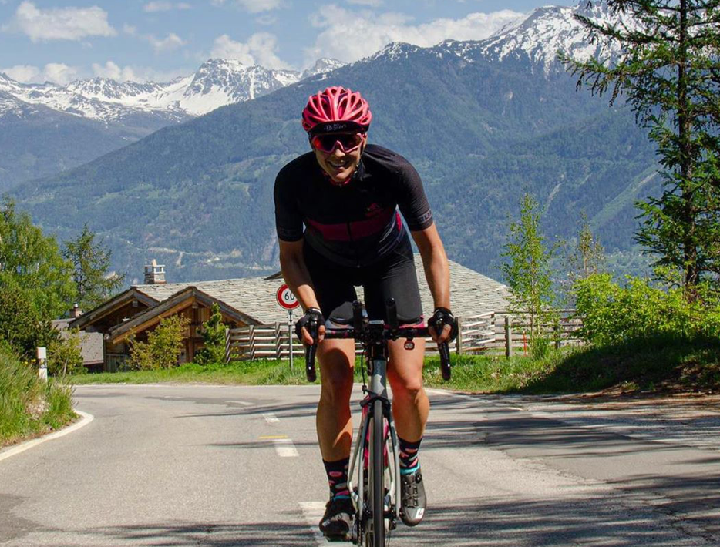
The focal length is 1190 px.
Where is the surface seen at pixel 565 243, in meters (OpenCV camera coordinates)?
(6.96, -1.01, 40.38)

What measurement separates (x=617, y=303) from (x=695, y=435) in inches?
383

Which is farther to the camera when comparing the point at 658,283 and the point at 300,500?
the point at 658,283

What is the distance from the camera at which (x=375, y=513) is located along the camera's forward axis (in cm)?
511

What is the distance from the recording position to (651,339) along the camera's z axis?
18125 mm

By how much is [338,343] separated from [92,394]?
25.7 m

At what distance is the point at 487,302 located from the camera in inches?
2416

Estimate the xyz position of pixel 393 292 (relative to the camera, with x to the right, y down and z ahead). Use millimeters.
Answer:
(164, 92, 5820)

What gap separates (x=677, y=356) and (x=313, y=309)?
12.3 meters

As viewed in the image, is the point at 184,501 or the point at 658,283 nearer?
the point at 184,501

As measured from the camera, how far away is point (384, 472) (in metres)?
5.32

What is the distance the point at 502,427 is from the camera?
1194 centimetres

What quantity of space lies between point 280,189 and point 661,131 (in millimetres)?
13521

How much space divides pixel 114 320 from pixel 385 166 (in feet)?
195

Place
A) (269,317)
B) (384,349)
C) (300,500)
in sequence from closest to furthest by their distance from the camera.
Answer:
(384,349) → (300,500) → (269,317)

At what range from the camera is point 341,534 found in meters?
5.48

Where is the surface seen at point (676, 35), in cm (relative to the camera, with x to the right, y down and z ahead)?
(593, -445, 2231)

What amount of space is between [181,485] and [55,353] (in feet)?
138

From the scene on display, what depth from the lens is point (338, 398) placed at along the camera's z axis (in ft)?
18.9

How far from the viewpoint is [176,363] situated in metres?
49.9

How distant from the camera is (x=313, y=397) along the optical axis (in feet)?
67.3

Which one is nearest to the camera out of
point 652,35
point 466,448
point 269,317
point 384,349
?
point 384,349
